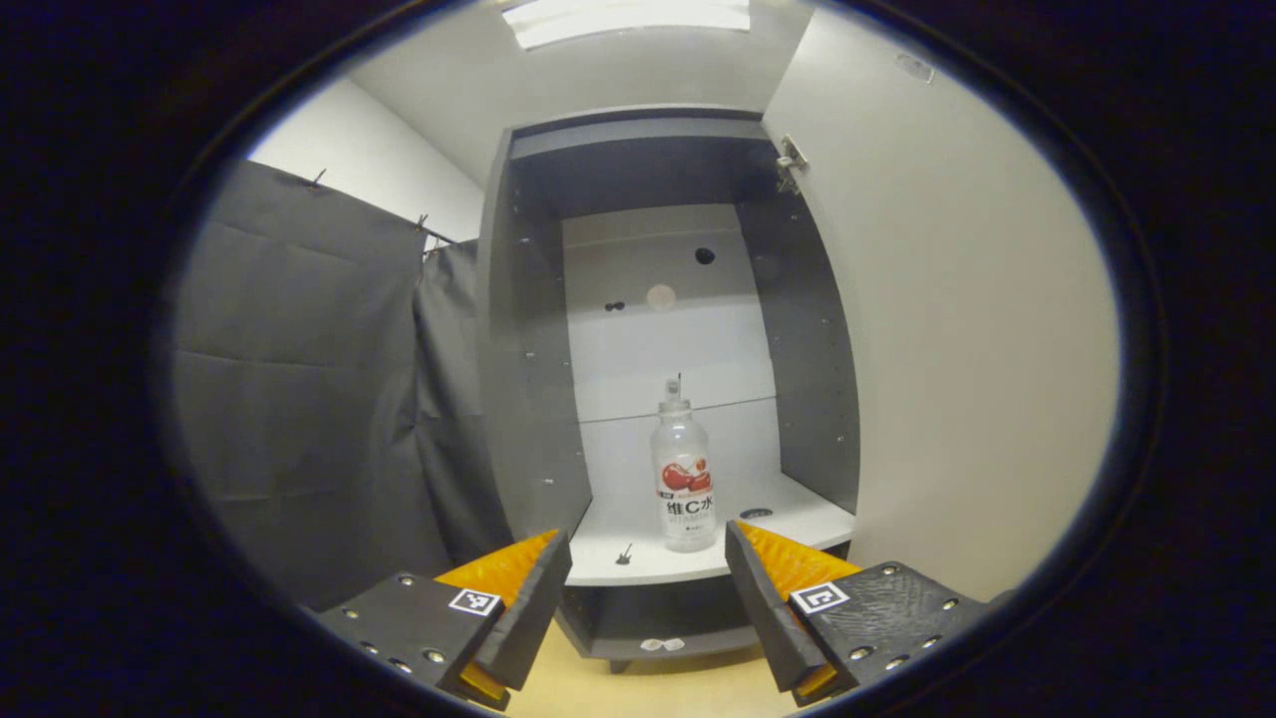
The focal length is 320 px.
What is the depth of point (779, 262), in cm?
44.6
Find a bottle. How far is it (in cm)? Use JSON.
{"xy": [680, 440], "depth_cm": 33.5}
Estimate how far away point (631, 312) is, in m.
0.57
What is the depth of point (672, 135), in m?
0.33
